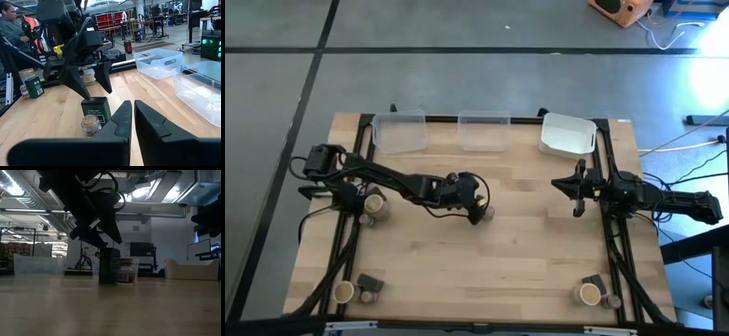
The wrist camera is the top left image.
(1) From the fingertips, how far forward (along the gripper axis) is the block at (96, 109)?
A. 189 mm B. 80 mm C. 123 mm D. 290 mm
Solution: A
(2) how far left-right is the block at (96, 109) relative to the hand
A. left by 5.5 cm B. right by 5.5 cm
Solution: A
